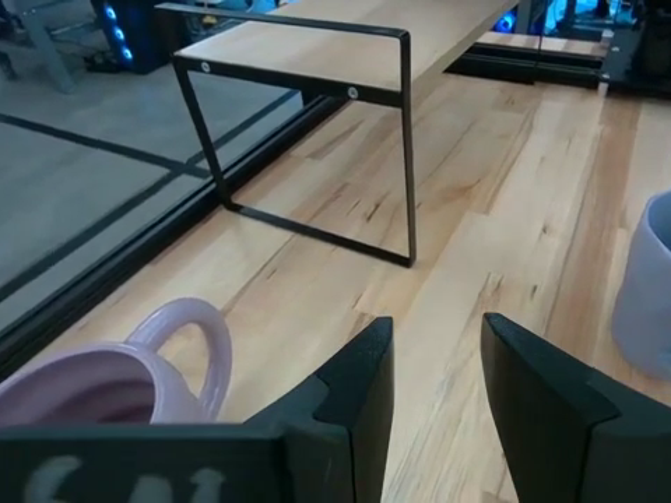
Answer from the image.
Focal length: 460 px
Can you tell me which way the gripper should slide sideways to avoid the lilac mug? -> right
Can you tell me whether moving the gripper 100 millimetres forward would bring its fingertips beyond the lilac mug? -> yes
